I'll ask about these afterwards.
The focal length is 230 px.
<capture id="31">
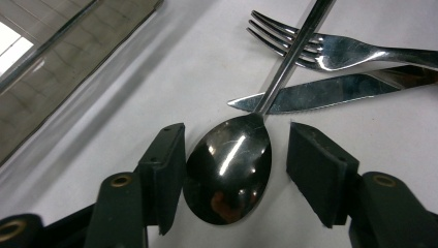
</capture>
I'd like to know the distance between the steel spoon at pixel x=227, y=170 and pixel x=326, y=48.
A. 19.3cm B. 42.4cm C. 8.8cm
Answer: C
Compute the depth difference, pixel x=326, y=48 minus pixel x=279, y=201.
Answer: 2.2cm.
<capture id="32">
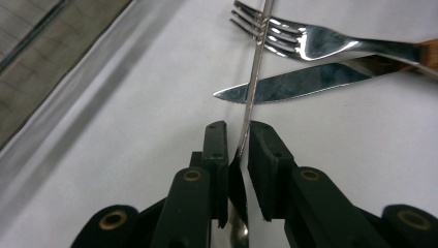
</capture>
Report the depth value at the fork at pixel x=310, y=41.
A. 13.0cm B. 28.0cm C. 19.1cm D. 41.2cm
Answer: A
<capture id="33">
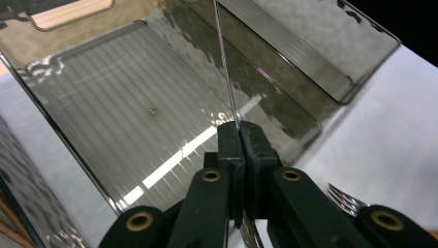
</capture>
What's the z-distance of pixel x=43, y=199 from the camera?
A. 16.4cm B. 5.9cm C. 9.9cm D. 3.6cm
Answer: A
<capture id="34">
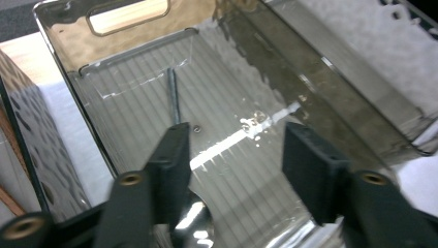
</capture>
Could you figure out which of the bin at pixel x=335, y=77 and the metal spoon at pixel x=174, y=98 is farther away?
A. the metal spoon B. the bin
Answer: A
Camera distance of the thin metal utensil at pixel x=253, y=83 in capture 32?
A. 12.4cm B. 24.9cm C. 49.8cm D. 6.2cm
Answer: A
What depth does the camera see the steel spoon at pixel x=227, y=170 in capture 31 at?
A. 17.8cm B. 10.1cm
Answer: B
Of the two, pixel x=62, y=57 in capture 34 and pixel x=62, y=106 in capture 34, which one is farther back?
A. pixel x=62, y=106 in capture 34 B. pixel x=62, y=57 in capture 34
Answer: A
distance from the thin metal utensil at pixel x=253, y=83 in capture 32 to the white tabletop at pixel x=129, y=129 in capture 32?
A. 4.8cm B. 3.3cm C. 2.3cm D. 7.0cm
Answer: D
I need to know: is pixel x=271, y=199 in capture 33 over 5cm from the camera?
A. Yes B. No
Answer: A
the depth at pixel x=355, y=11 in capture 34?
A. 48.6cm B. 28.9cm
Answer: B
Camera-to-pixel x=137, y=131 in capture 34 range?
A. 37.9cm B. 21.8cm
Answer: B
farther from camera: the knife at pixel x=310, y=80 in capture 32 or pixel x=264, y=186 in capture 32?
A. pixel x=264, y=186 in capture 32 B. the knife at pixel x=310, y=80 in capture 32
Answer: B
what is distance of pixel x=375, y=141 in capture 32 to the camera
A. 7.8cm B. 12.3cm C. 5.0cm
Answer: B
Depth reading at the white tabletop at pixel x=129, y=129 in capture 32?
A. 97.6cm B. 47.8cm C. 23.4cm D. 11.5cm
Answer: D
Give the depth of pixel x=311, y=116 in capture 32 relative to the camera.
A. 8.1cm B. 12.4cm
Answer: B
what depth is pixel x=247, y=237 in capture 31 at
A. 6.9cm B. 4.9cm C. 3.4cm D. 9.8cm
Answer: D
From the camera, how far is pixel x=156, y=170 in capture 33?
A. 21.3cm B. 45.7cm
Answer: A
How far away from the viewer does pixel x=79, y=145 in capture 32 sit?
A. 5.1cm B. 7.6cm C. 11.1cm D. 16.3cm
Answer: C
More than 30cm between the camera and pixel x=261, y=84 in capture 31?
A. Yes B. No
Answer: B
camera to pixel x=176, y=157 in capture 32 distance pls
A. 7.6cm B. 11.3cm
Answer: B
